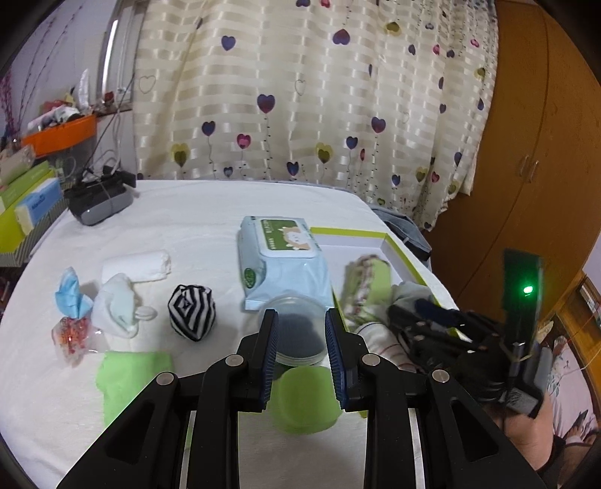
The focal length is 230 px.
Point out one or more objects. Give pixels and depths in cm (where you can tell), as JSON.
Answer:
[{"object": "striped sock ball", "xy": [191, 312], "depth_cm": 21.1}, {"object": "red packet", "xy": [69, 339]}, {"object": "blue cloth", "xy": [69, 293]}, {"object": "white roll", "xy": [136, 265], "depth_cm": 24.3}, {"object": "lidded clear jar", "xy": [296, 331]}, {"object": "green cloth", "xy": [131, 380], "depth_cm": 15.3}]

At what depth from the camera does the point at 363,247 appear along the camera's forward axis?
404 mm

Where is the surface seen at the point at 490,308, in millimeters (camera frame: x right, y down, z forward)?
(823, 227, 734)

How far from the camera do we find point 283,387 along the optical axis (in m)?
0.143

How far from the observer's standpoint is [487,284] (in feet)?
2.473

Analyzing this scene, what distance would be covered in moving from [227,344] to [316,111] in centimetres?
70.2

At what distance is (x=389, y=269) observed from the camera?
310mm

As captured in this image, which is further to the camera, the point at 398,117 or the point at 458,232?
the point at 458,232

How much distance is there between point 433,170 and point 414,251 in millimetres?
455

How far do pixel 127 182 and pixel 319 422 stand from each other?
1.665 ft

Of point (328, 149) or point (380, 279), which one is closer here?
point (380, 279)

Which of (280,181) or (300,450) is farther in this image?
(280,181)

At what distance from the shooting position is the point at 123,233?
312 millimetres

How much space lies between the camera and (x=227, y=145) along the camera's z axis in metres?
0.616

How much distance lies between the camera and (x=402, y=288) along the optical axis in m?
0.279

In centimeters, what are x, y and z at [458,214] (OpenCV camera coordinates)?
(74.2, -19.0, 88.9)

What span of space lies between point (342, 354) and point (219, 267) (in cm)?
25.4

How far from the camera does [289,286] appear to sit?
0.760 ft
